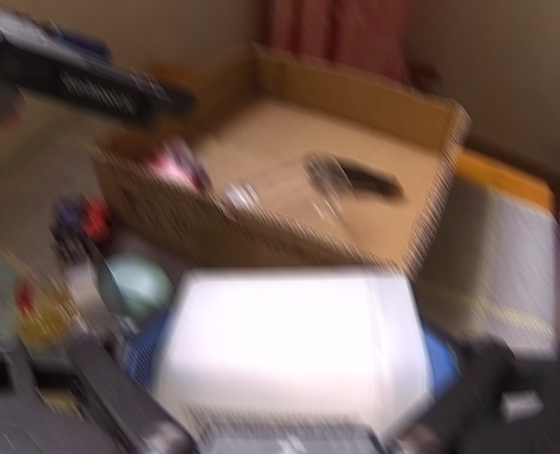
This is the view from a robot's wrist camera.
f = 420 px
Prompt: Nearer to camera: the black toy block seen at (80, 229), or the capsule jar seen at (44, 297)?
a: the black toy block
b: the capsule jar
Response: b: the capsule jar

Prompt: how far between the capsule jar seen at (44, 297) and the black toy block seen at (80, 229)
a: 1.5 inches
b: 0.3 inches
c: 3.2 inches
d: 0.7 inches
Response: c: 3.2 inches

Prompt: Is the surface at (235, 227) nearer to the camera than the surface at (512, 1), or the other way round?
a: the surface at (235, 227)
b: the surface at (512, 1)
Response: a: the surface at (235, 227)

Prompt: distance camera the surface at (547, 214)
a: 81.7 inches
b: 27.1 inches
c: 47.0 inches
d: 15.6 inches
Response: d: 15.6 inches

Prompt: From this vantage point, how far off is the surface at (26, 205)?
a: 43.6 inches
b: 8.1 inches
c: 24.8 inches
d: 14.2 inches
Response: d: 14.2 inches

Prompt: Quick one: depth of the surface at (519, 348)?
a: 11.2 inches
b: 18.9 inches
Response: a: 11.2 inches

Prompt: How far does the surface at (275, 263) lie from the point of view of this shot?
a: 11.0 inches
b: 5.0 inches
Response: a: 11.0 inches

